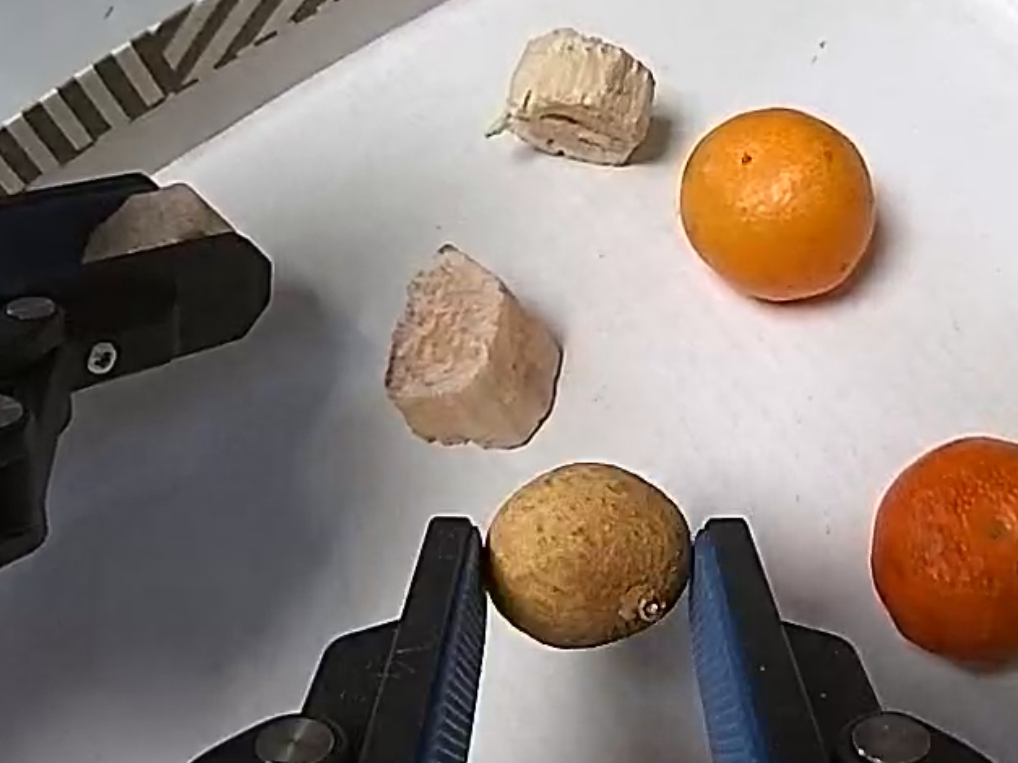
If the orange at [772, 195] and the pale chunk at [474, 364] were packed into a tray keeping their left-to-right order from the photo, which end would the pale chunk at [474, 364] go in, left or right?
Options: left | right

left

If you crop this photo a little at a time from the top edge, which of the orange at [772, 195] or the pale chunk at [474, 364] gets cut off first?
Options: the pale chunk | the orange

the orange

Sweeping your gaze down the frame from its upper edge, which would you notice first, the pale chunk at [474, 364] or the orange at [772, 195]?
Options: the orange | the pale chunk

the orange

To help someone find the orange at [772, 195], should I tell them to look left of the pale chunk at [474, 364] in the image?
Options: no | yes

no

